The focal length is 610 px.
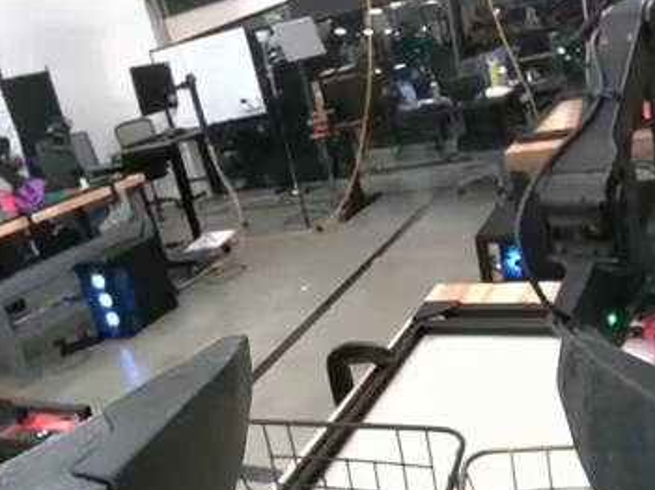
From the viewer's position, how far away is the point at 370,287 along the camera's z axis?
329.5 cm

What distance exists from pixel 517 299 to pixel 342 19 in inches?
170.67

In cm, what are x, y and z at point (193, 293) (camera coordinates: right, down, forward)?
(-85.5, 31.2, 389.0)

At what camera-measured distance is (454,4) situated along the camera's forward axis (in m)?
4.424

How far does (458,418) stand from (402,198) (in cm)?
430.5

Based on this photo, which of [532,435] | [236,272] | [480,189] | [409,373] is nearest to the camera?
[532,435]

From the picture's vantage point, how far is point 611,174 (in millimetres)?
517

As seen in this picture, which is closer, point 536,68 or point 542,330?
point 542,330

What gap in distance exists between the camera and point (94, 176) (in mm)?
3785

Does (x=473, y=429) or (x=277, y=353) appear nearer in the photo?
(x=473, y=429)

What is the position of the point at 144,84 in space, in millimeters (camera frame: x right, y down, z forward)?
(-1141, -1004, 3844)

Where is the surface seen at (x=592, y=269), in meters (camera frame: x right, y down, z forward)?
(0.241, 0.022, 0.539)

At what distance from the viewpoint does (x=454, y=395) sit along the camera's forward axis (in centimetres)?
73.7

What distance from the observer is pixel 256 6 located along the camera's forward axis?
5.159 metres

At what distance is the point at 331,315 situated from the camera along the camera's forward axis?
10.052 feet

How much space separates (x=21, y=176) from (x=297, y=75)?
222.4 cm

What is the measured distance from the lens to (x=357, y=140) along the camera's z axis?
4.712 meters

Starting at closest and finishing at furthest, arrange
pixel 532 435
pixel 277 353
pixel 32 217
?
pixel 532 435
pixel 277 353
pixel 32 217

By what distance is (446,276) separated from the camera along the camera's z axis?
3.186 meters

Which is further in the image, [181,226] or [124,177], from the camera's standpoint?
[181,226]

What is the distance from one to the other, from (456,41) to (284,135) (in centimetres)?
152.4

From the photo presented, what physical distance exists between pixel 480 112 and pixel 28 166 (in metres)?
3.000

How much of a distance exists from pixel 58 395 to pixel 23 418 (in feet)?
3.194
